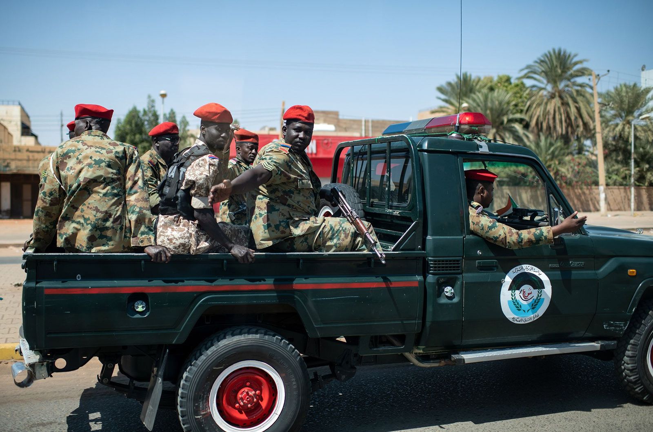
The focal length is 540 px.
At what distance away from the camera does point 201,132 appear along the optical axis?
3664 mm

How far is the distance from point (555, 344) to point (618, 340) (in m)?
0.66

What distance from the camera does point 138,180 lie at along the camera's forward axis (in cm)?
348

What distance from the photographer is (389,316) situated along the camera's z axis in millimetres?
3648

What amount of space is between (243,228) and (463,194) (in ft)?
5.21

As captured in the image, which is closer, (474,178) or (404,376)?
(474,178)

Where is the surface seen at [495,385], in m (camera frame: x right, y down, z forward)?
(1.52, 1.52, 4.85)

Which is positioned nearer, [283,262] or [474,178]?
[283,262]

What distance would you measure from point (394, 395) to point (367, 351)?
1037 millimetres

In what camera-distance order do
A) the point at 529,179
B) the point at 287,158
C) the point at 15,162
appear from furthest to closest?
the point at 15,162 > the point at 529,179 > the point at 287,158

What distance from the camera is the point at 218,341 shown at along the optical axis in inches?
132

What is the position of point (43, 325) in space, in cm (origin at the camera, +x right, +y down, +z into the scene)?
(-158, 61, 302)

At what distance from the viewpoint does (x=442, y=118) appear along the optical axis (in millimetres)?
4488

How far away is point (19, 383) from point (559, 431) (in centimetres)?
354

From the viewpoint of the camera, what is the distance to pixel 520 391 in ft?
15.4

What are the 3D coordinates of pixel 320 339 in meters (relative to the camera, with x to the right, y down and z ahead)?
(-0.04, 0.86, 3.76)

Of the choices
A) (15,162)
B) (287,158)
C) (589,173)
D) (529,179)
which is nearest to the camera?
(287,158)

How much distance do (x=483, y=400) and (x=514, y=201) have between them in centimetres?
180

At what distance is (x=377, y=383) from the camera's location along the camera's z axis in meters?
4.86

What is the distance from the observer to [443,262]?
3760 millimetres

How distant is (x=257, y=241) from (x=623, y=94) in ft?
125

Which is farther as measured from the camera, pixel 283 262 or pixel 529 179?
pixel 529 179

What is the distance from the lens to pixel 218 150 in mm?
3740
